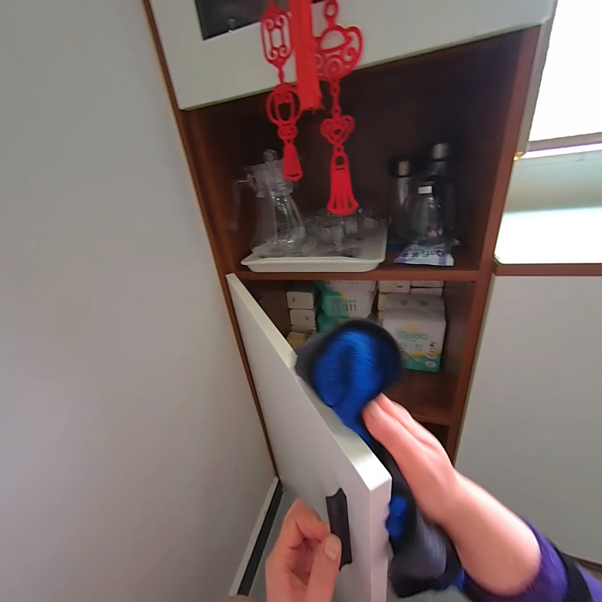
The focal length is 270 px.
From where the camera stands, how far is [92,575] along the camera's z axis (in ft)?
1.270

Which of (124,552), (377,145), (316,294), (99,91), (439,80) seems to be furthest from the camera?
(316,294)

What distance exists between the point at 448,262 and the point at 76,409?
1.954ft

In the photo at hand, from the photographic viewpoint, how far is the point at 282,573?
0.238 m

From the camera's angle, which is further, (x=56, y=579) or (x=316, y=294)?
(x=316, y=294)

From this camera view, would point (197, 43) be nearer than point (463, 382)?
Yes

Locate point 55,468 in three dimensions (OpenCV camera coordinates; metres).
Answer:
(-0.306, 0.210, 0.333)

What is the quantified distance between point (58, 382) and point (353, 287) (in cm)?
66.8

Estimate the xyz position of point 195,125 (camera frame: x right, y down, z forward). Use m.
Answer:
(-0.185, -0.307, 0.467)

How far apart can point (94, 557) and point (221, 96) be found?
2.431 feet

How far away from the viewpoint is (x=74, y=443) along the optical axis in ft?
1.153

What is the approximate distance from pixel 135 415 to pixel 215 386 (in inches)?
7.28

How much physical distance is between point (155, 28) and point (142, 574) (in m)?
0.876

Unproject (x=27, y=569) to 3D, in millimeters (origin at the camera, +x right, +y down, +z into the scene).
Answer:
(-326, 321, 318)

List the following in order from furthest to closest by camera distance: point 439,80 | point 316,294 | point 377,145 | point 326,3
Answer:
point 316,294 > point 377,145 > point 439,80 > point 326,3

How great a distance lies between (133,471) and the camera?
1.462 feet

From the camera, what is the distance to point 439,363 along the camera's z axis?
0.718 m

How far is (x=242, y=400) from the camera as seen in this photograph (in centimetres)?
69.4

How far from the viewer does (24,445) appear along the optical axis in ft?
0.949

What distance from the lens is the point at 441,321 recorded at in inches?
26.81

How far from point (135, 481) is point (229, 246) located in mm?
457

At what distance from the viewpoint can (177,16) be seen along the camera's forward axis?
15.16 inches
